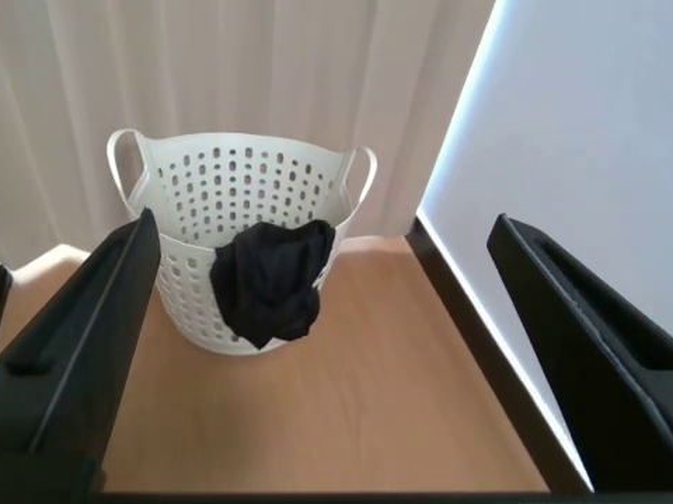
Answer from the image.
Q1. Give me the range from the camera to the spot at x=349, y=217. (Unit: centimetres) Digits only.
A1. 73.5

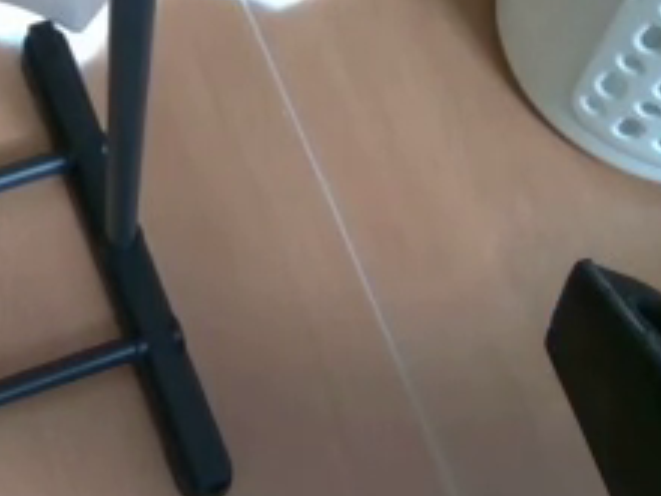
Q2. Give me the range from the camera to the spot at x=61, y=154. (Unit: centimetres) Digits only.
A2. 75.2

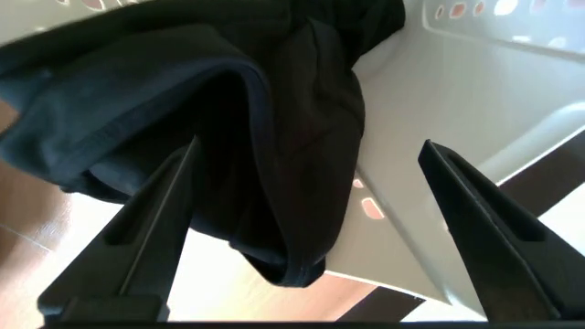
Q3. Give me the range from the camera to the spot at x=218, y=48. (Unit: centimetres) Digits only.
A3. 14.6

